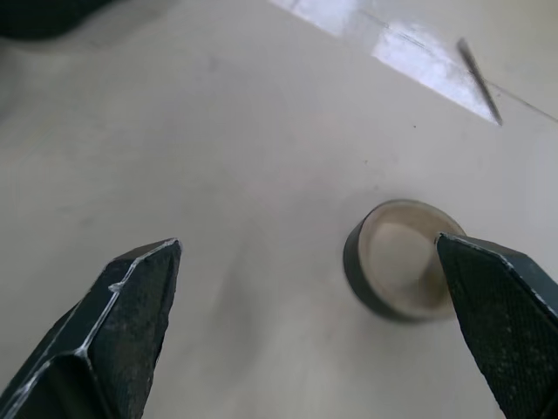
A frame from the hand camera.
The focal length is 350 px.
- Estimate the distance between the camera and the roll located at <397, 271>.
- Close to 13.1 centimetres.
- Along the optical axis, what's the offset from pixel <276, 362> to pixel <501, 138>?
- The gap is 5.7 centimetres.
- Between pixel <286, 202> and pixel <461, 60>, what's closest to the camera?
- Pretty sure it's pixel <286, 202>.
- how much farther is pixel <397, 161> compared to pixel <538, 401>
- About 9.3 centimetres.
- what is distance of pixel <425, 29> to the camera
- The camera is 19.9 centimetres from pixel <425, 29>.
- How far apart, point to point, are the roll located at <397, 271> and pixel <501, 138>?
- Roughly 10.0 centimetres.
